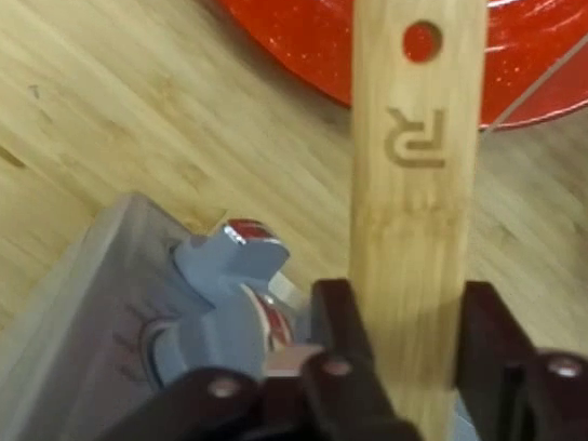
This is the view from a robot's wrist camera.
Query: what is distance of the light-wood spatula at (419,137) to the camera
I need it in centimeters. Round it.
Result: 15 cm
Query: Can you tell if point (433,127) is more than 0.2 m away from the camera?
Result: No
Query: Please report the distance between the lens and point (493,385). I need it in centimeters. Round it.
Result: 15 cm
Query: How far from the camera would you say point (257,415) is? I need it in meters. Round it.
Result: 0.12 m
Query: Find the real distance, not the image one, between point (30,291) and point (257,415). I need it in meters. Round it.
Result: 0.26 m
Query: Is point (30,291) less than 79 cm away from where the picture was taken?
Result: Yes
